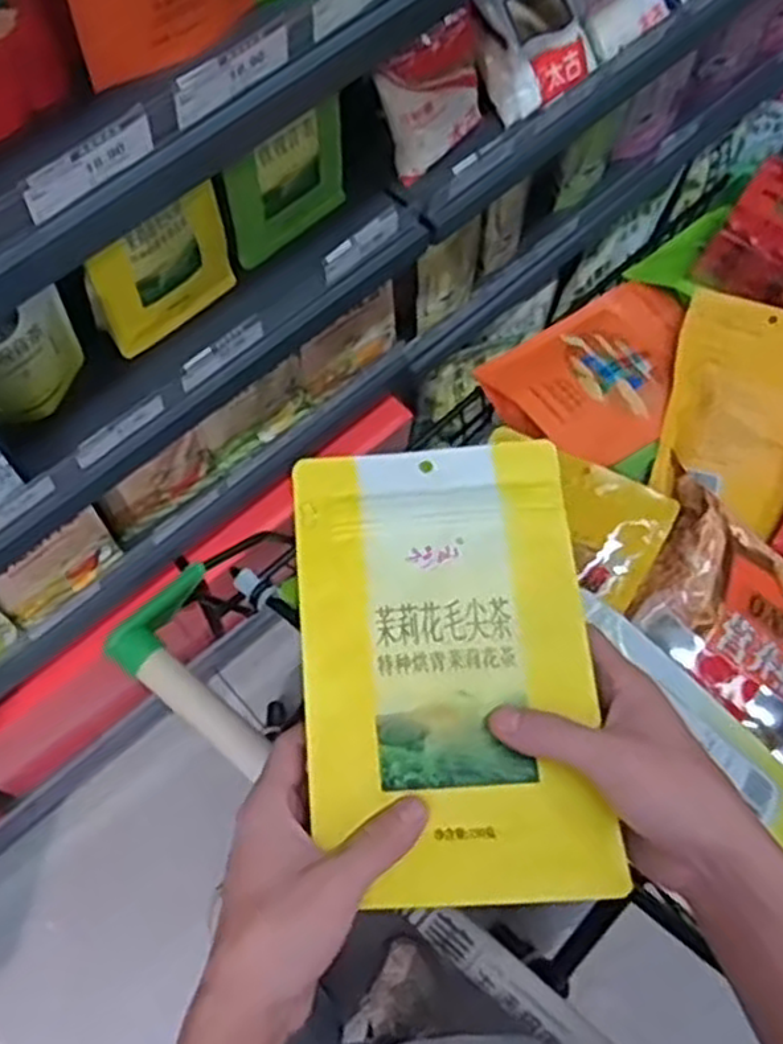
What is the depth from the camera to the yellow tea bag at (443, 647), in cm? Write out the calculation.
Opposite edges: (464, 446), (461, 906)
True span across the line of sight ~ 23.9 cm
Span in the image = sqrt((464 - 461)**2 + (906 - 446)**2) = 460 px
Focal length ~ 890 px
Depth = focal length * true span / span in the image = 890 * 23.9 / 460 = 46.2 cm
